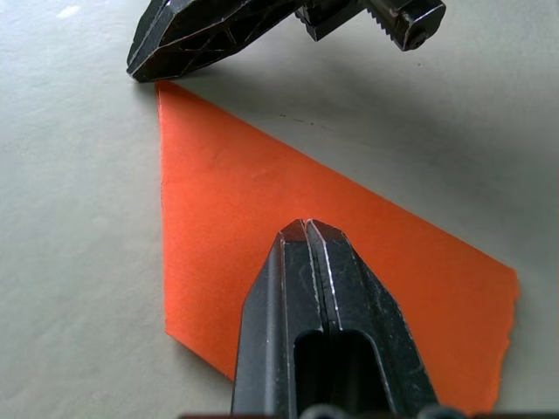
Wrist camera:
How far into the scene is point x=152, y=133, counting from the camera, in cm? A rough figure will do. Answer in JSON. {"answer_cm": 12}
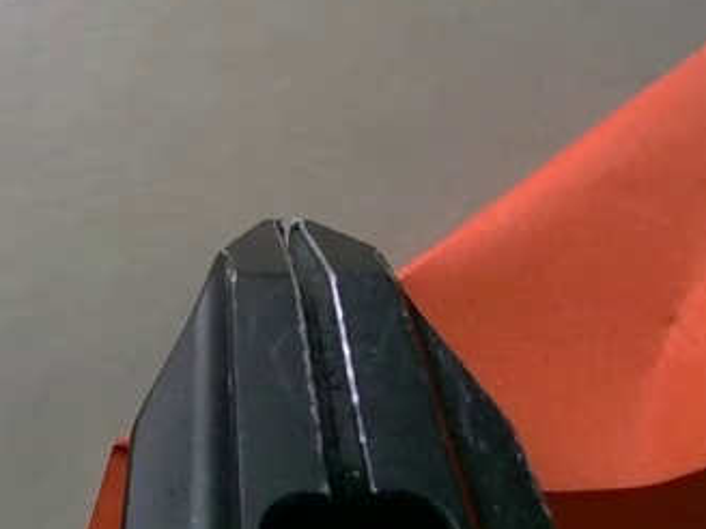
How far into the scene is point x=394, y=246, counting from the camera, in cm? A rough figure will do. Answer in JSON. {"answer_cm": 11}
